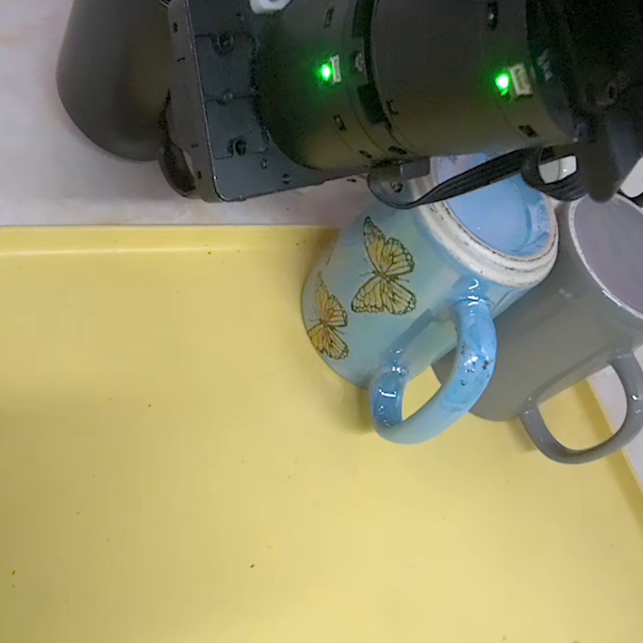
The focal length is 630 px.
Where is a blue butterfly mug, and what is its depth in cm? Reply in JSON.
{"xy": [419, 273], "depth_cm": 28.2}
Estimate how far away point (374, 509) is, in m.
0.326
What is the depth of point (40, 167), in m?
0.343
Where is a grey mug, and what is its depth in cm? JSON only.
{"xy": [607, 301], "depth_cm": 29.0}
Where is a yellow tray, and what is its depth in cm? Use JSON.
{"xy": [269, 602], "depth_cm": 28.5}
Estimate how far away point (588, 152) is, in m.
0.160
